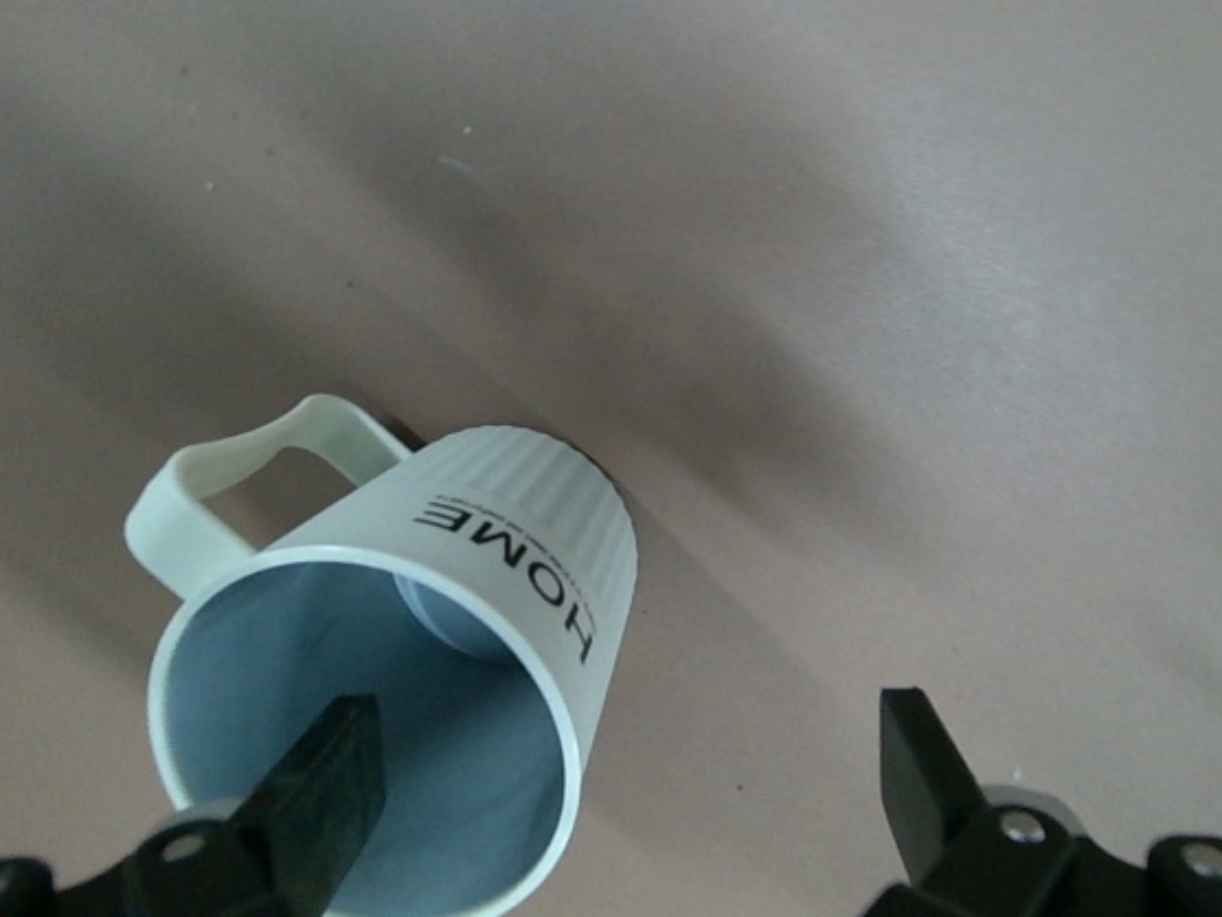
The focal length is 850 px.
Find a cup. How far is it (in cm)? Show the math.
Location: (461, 586)
Opposite edges: (168, 627), (601, 700)
Apparent span = sqrt((601 - 168)^2 + (700 - 627)^2) = 439 px
Real span: about 8.3 cm
Distance from the camera = focal length * real span / apparent span = 850 * 8.3 / 439 = 16.1 cm
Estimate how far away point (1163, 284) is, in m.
0.21
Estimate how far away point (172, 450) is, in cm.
24.6
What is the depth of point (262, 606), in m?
0.19
